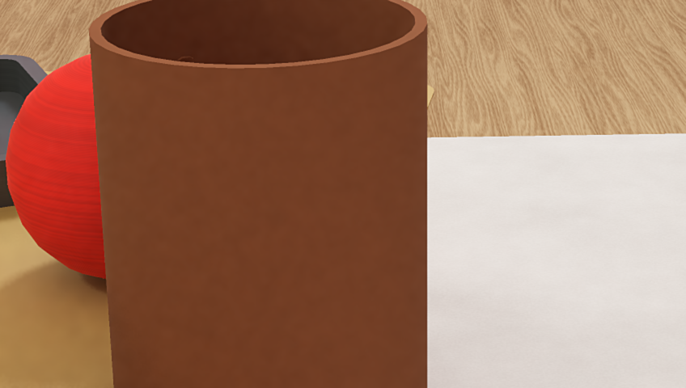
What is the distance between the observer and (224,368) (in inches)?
16.68

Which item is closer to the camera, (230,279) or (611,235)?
(230,279)

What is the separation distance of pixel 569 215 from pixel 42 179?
19.7 centimetres

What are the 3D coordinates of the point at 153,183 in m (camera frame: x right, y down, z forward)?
(-0.046, -0.003, 0.414)

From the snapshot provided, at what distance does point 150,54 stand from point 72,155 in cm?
7.4

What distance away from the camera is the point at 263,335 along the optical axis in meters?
0.420

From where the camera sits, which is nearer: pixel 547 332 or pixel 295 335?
pixel 295 335

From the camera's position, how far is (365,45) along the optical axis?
469 millimetres

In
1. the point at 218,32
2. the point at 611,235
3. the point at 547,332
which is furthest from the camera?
the point at 611,235

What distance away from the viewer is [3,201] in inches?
24.99

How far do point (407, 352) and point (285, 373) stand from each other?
0.037m

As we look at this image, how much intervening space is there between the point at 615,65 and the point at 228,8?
11.610ft

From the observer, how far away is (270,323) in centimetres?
41.8

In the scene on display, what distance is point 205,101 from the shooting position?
15.77 inches

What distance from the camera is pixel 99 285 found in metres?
0.564

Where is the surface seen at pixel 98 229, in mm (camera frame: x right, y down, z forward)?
(-76, 11, 531)

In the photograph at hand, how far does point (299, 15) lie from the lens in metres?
0.476
